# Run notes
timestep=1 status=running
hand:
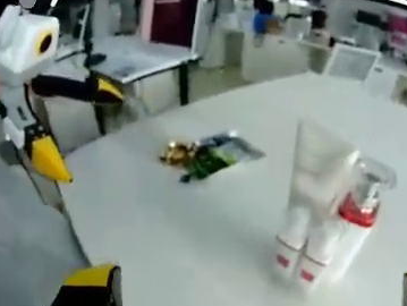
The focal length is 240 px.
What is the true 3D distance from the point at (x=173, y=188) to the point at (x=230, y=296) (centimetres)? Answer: 21.0
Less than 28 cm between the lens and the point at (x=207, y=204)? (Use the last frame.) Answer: Nope
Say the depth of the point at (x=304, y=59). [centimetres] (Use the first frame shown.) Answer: 242.6
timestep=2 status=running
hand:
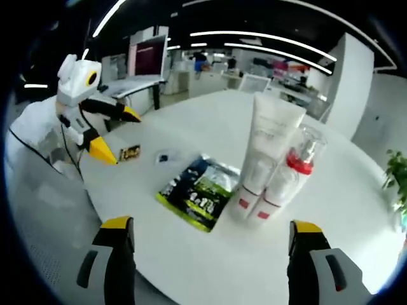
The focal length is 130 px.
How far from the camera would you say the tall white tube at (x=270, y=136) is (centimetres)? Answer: 14.6
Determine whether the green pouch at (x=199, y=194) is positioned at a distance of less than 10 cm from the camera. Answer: Nope
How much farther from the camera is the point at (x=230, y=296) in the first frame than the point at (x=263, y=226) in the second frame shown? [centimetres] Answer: 4.1
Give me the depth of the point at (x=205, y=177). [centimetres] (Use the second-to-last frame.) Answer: 42.4
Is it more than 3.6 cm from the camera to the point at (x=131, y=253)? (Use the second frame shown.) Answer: Yep
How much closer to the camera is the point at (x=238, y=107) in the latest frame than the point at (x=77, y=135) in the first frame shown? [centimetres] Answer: 109.2
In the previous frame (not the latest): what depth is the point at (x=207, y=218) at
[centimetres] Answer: 35.0
